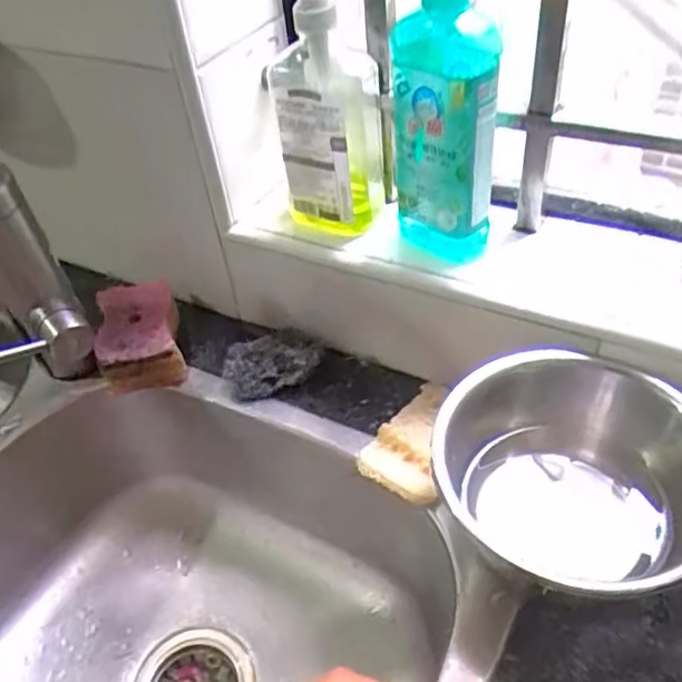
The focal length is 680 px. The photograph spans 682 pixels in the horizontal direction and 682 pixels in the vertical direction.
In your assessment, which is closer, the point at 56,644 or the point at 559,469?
the point at 559,469

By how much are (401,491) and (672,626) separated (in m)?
0.189

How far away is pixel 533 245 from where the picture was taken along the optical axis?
1.817 ft

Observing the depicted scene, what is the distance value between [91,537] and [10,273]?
290 millimetres

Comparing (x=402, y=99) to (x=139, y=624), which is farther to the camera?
(x=139, y=624)

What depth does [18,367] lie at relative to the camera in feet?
2.611

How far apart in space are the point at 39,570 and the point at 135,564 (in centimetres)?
9.2

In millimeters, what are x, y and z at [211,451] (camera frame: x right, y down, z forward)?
(-125, 106, 654)

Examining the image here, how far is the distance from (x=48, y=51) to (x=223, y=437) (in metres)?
0.355

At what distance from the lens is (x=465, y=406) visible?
50.6 centimetres

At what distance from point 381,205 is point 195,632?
0.422m

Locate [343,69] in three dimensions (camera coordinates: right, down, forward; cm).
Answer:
(0.2, -21.5, 54.4)

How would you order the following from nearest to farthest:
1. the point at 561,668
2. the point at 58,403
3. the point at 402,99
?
1. the point at 561,668
2. the point at 402,99
3. the point at 58,403

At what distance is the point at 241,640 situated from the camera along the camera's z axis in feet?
2.061

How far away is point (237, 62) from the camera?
57.8 cm

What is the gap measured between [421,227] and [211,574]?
15.15 inches

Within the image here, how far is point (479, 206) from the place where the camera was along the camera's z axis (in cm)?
52.1

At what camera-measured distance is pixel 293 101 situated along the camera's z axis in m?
0.526

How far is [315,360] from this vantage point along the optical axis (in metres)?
0.604

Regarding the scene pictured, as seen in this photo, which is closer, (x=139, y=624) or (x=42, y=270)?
(x=42, y=270)

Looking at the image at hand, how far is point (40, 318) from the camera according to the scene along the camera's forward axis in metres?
0.571

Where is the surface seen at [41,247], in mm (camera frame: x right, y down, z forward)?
(-250, -78, 564)

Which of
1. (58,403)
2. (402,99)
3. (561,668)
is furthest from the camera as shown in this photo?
(58,403)
